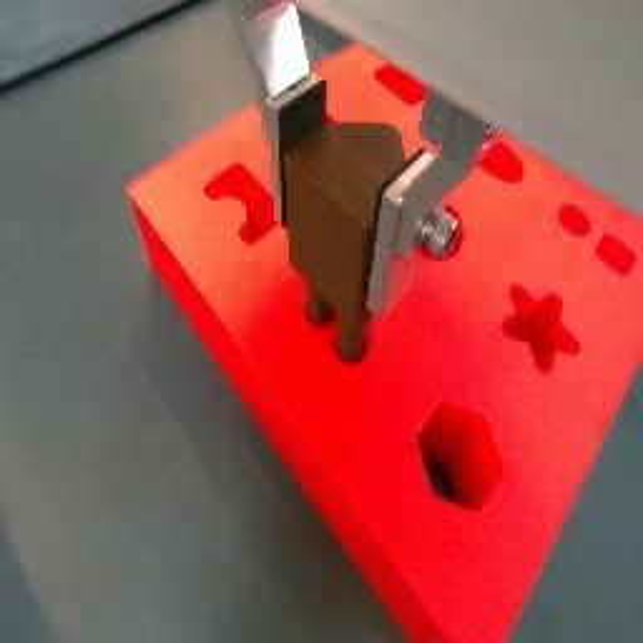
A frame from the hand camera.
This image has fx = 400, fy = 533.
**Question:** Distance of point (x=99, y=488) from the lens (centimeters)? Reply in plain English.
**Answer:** From the viewpoint of this photo, point (x=99, y=488) is 19.0 cm away.

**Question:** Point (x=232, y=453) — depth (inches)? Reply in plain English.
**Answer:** Measured from the camera, point (x=232, y=453) is 8.0 in away.

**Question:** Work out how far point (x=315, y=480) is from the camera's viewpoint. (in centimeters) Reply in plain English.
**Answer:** Measured from the camera, point (x=315, y=480) is 17.4 cm away.

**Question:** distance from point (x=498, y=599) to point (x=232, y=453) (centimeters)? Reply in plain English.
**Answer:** Straight-line distance, point (x=498, y=599) to point (x=232, y=453): 12.8 cm.

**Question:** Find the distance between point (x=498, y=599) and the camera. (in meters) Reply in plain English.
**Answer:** Seen from the camera, point (x=498, y=599) lies at a depth of 0.138 m.

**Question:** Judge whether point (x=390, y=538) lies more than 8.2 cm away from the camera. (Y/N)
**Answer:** Y.

